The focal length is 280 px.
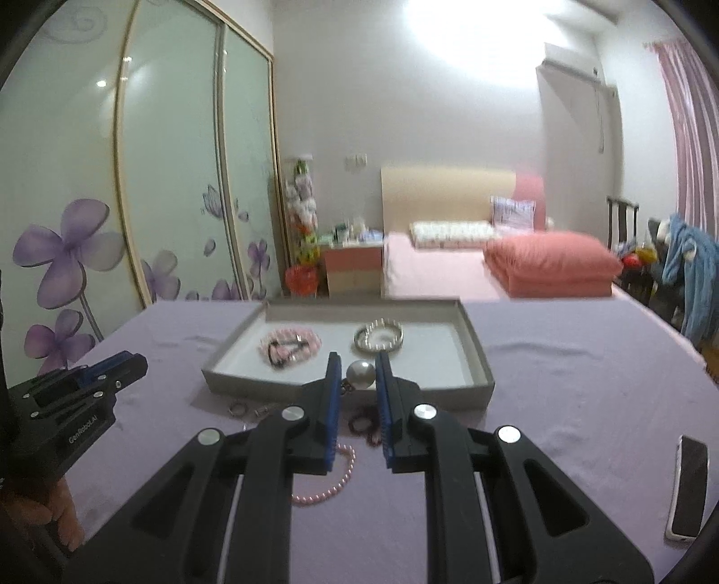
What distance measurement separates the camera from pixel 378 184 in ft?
6.999

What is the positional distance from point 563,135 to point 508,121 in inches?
24.34

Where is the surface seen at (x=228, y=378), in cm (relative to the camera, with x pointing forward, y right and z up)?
(27.1, -14.5, -9.5)

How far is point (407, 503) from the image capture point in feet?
0.537

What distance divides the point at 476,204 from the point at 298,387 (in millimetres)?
2197

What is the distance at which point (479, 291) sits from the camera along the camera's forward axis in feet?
3.910

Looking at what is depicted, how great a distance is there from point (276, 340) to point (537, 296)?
1183mm

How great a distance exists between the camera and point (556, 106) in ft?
5.260

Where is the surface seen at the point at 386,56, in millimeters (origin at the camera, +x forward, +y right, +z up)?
(1670, 229, 1983)

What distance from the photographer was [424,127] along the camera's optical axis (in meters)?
1.906

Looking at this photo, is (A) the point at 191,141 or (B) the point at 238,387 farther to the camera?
(A) the point at 191,141

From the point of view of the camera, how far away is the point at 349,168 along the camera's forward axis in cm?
210.2

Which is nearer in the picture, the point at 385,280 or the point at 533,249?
the point at 533,249

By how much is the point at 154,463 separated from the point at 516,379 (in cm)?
40.7

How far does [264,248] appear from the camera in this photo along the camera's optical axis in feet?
6.433

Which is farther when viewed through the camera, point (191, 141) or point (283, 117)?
point (283, 117)

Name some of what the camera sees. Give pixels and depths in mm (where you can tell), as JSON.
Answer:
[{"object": "matching pearl earring", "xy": [361, 374], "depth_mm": 118}, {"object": "pink bead bracelet", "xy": [291, 346]}]

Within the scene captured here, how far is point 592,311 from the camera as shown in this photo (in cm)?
38.9
